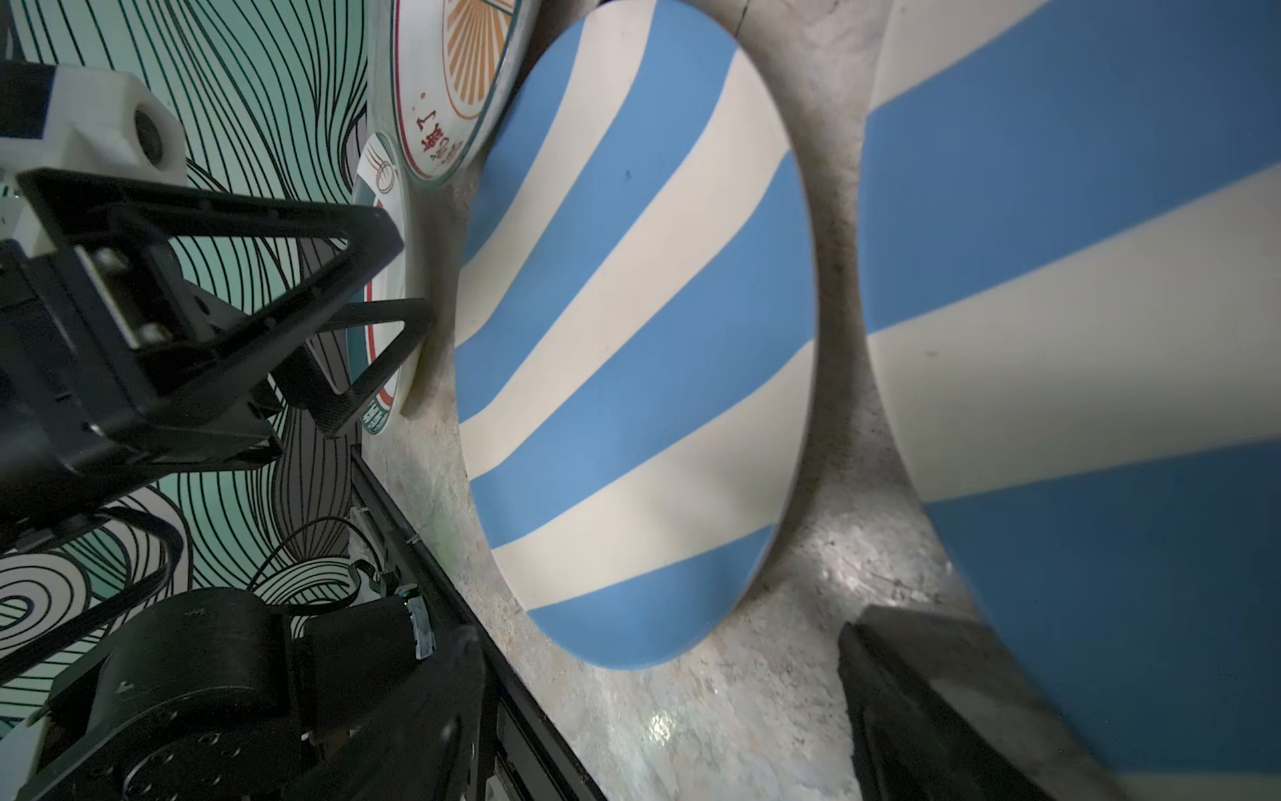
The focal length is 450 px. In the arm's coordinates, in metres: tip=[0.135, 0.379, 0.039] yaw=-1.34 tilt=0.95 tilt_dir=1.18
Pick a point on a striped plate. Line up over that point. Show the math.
Striped plate: at (634, 335)
Going straight down, the gripper lands at: (727, 616)
Error right in the picture ~ -0.039 m
Error up in the picture ~ 0.069 m
Picture right, in the arm's axes = (cos(yaw), sin(yaw)) = (cos(-1.34), sin(-1.34)) = (0.229, -0.973)
Picture up, in the arm's axes = (-sin(yaw), cos(yaw)) = (0.973, 0.229)
Move = error right * picture right + error up * picture up = -0.039 * (0.229, -0.973) + 0.069 * (0.973, 0.229) = (0.058, 0.054) m
New position = tip + move = (0.135, 0.379) + (0.058, 0.054) = (0.193, 0.433) m
Distance to move = sqrt(0.058**2 + 0.054**2) = 0.079 m
Lined up before the move (within 0.02 m)? 0.079 >= 0.02, so no
